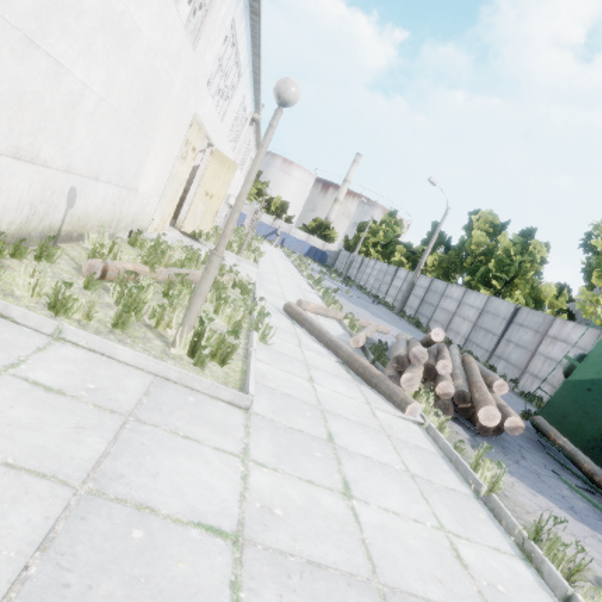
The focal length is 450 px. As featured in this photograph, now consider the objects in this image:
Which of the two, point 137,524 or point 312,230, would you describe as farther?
point 312,230

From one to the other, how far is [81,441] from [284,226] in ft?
232

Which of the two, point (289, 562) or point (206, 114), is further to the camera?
point (206, 114)

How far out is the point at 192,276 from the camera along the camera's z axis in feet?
31.6

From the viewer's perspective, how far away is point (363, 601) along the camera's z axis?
2734 mm

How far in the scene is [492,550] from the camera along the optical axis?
411 cm

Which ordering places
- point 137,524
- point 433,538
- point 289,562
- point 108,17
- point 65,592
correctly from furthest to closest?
1. point 108,17
2. point 433,538
3. point 289,562
4. point 137,524
5. point 65,592

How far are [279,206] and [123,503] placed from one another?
72265 mm

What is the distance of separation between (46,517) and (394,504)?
9.74ft

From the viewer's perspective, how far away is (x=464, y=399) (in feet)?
28.3

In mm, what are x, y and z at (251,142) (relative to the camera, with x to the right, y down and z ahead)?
(-3713, -11954, 34485)

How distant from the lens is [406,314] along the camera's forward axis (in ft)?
119

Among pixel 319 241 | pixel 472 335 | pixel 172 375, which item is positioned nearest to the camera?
pixel 172 375

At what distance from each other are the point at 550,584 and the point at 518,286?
2755 centimetres

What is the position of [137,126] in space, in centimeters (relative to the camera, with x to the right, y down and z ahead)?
(-340, -363, 963)

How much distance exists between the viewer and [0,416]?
117 inches

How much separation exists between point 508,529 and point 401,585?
2.27 m

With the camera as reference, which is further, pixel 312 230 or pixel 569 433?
pixel 312 230

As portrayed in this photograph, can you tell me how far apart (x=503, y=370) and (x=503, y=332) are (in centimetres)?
223

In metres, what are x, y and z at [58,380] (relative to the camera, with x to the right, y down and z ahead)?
(-1.99, 0.66, 3.72)

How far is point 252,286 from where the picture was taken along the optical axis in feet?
46.4

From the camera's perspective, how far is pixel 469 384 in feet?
29.9

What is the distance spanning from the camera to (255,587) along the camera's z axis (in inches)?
97.6
